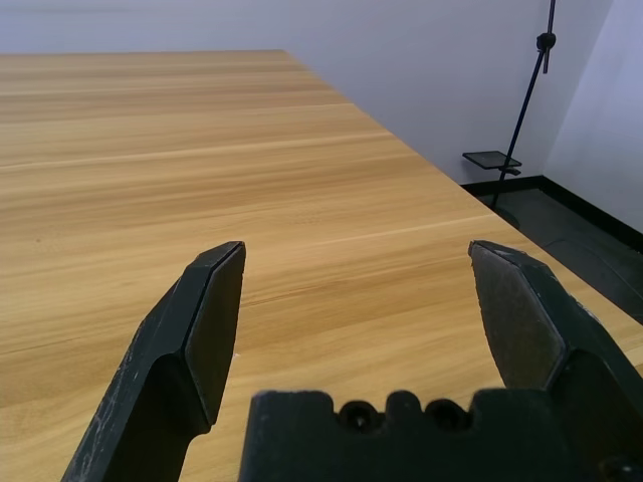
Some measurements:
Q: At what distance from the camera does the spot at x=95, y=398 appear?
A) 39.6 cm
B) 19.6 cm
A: B
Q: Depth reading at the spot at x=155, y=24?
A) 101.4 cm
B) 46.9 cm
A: A
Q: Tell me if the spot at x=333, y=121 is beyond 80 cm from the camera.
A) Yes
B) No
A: B
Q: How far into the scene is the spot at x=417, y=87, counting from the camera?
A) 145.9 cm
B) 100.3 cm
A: A
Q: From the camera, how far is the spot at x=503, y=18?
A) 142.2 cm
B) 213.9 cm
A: A
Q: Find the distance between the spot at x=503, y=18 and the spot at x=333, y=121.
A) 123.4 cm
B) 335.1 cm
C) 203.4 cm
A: A
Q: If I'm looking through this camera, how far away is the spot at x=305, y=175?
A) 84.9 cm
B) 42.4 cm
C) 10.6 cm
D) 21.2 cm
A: B
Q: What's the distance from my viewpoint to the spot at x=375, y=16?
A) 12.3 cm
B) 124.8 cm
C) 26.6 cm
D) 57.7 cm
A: B
